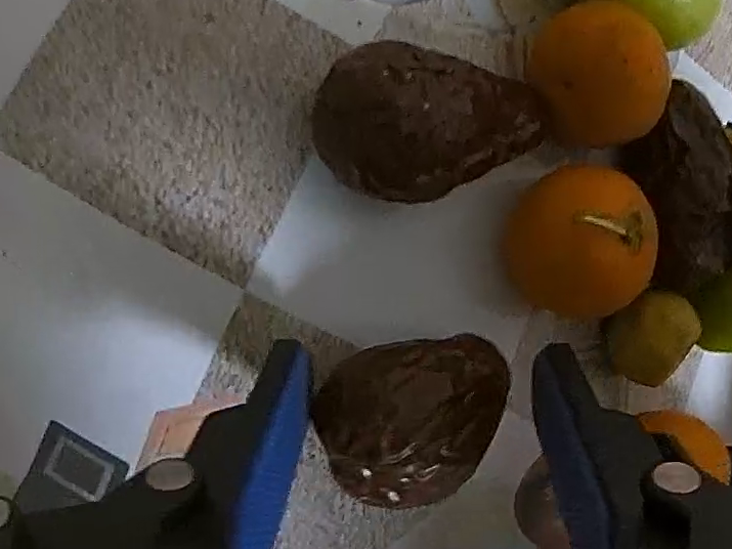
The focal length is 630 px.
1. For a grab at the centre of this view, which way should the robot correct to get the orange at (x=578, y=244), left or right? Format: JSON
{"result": "right"}
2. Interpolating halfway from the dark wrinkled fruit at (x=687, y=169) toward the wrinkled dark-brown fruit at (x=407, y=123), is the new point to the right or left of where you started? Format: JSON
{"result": "left"}
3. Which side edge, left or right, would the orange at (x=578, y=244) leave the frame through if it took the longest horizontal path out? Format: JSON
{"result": "left"}
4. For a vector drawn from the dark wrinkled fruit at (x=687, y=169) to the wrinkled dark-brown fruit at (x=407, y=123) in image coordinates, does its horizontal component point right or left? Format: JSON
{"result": "left"}
